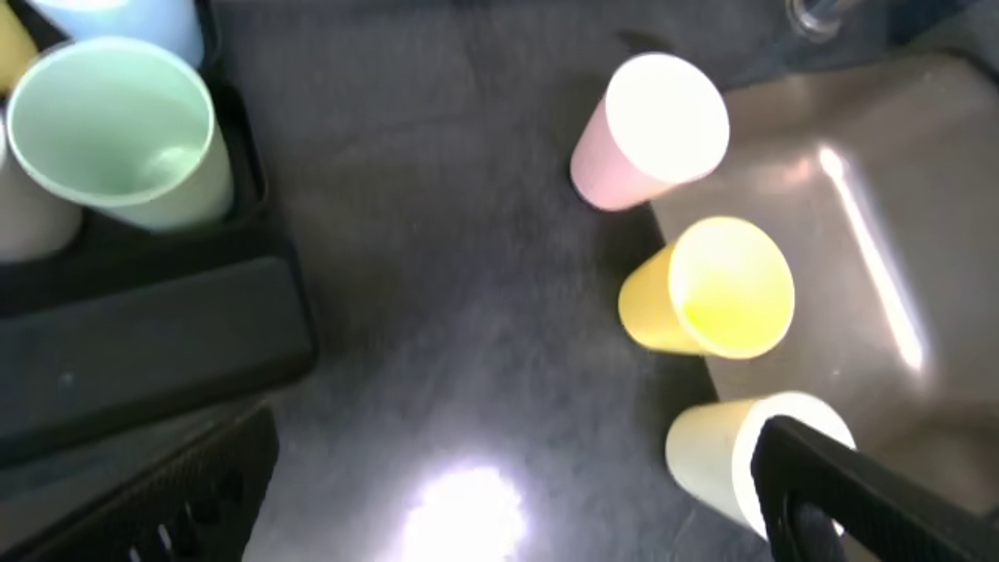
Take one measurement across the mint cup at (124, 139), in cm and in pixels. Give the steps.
Physical span: about 7.4 cm
Endpoints: (98, 209), (161, 47)
Span in the image = sqrt((161 - 98)^2 + (209 - 47)^2) = 174 px
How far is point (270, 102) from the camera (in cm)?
32.0
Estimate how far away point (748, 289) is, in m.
0.291
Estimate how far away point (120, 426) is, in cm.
26.5
